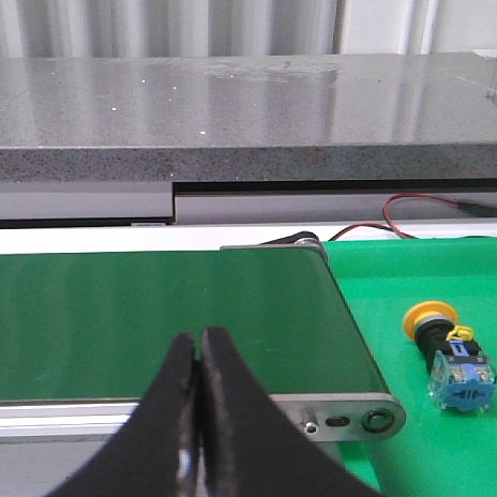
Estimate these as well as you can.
Of the green conveyor belt @ (90, 319) and the button @ (448, 352), the fingertips are closer to the green conveyor belt.
